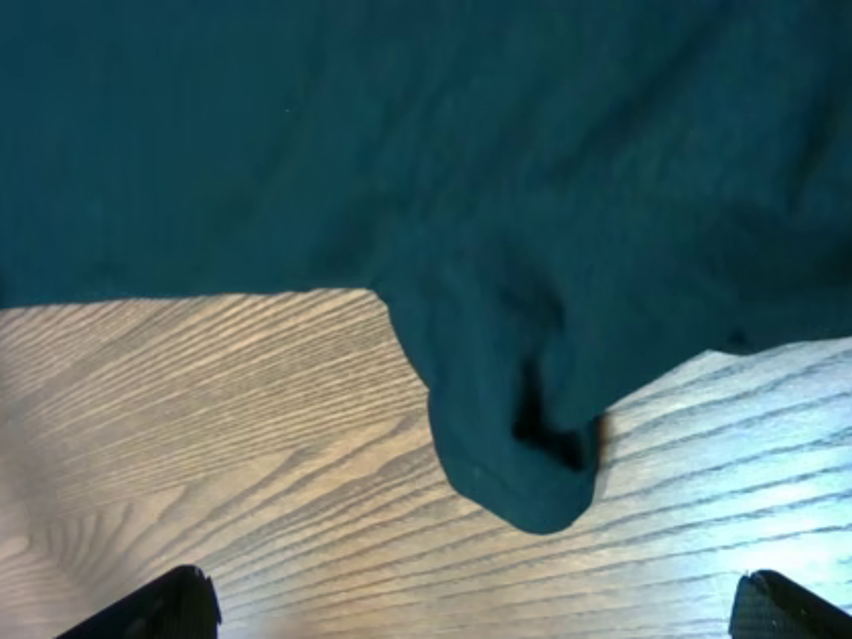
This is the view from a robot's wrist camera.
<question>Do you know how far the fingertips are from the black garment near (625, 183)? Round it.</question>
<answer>14 cm</answer>
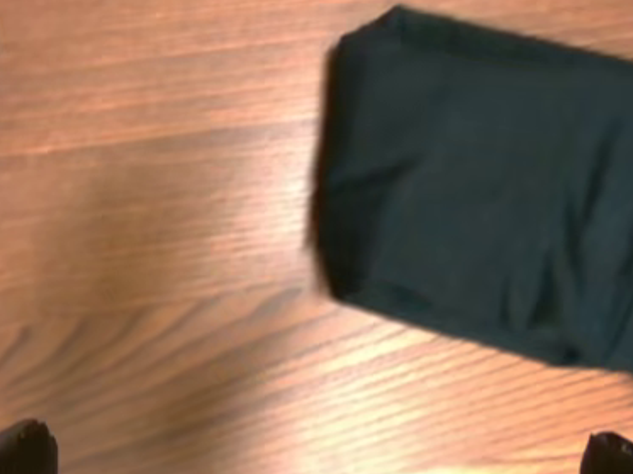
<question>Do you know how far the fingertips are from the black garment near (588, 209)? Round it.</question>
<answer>28 cm</answer>
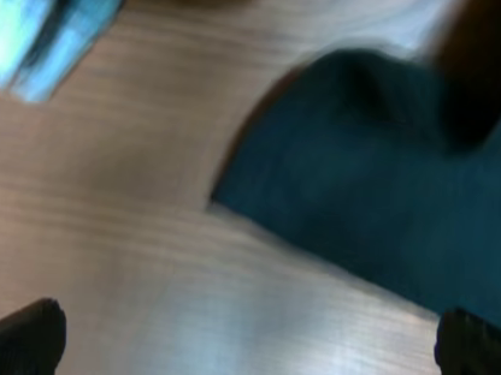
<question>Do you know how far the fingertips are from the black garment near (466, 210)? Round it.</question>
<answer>12 cm</answer>
